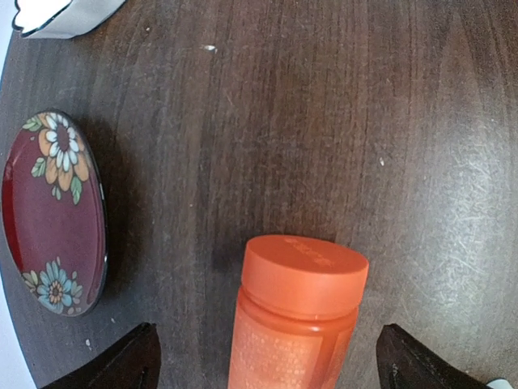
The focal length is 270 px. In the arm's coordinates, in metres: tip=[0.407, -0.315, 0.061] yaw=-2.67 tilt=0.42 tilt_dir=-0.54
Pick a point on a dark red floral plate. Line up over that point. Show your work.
Dark red floral plate: pixel (53, 198)
Where the gripper would land: (269, 344)
Offset right in the image ≈ -0.177 m
Offset up in the image ≈ 0.051 m
Image right, in the arm's axes = (cos(yaw), sin(yaw)) = (cos(-2.67), sin(-2.67)) = (-0.891, -0.454)
Image up, in the arm's axes = (-sin(yaw), cos(yaw)) = (0.454, -0.891)
Move = offset right × image right + offset up × image up = -0.177 × (-0.891, -0.454) + 0.051 × (0.454, -0.891) = (0.181, 0.035) m
Goal = tip + move = (0.407, -0.315) + (0.181, 0.035) = (0.588, -0.280) m
Distance to move = √(0.181² + 0.035²) = 0.184 m
Lined up before the move (within 0.02 m)? 0.184 ≥ 0.02, so no
